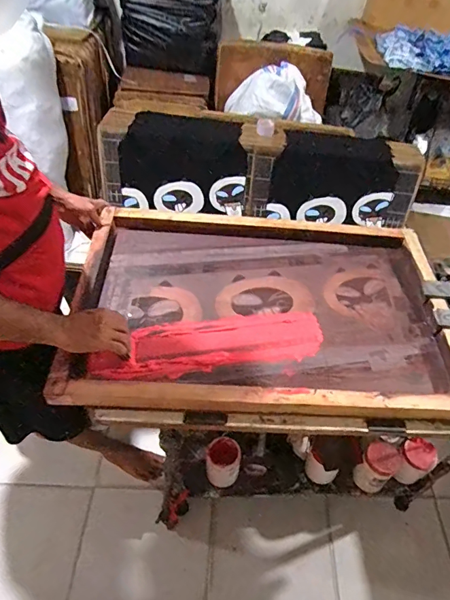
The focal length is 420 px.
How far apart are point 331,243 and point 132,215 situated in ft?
1.850

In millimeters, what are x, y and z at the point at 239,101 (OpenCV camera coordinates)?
(81, -1018, 2231)

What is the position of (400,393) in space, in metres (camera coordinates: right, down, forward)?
(0.372, 0.198, 0.853)

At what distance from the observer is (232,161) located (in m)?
2.119

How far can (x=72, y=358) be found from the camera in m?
0.860

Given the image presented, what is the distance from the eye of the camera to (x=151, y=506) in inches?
53.63

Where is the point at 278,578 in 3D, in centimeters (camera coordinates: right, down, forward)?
(16.7, 86.9, 124.7)

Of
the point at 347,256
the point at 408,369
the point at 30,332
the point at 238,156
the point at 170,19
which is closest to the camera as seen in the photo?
the point at 30,332

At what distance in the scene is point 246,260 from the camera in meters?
1.122

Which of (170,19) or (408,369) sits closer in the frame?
(408,369)

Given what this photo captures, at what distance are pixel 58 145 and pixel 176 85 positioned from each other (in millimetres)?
745

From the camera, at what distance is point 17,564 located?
127.9 cm

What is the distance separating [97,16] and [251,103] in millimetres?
941

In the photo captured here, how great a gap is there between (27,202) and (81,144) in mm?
1826

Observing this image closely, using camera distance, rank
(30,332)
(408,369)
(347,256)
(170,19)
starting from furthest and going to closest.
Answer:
(170,19) → (347,256) → (408,369) → (30,332)

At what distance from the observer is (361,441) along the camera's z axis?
1.252 meters

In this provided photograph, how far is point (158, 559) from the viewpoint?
4.199 ft

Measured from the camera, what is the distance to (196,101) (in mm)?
2370

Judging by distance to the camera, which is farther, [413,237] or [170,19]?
[170,19]

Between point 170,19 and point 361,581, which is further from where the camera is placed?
point 170,19

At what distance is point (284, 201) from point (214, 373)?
1454 mm

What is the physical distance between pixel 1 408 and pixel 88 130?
1867mm

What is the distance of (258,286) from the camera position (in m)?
1.055
